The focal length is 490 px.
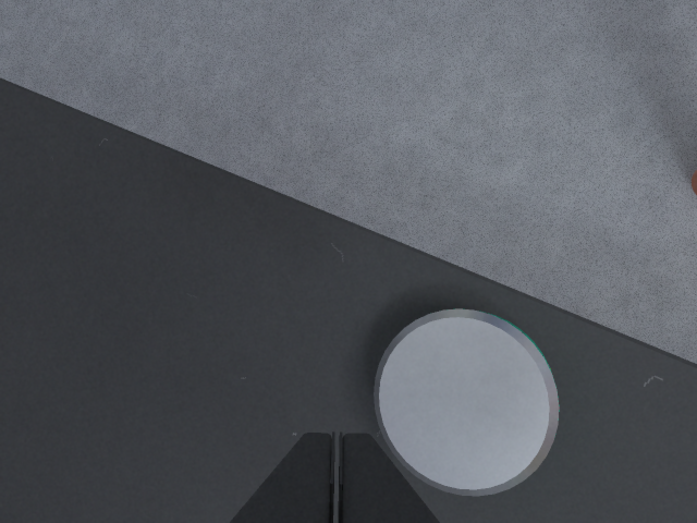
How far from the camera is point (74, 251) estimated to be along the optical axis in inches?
14.57

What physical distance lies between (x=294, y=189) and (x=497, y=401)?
115.3 centimetres

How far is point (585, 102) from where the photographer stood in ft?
3.565

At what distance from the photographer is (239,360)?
12.17 inches

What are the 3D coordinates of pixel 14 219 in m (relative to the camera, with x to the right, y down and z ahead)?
(-0.271, -0.034, 0.398)

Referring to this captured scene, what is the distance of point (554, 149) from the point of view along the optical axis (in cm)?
109.8

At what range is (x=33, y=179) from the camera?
395 millimetres

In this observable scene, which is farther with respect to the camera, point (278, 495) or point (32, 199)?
point (32, 199)

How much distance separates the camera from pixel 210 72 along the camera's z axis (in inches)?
57.90

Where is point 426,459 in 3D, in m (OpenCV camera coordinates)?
(0.036, 0.092, 0.228)

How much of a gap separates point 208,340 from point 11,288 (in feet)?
0.635

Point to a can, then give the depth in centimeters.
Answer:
(466, 402), 22.4 centimeters

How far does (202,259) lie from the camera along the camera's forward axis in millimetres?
328

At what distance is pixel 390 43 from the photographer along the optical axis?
1.272 metres

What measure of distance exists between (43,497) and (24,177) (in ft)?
0.811

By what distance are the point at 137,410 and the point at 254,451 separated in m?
0.094

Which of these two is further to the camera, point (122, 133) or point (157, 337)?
point (122, 133)

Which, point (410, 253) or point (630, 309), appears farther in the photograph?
point (630, 309)
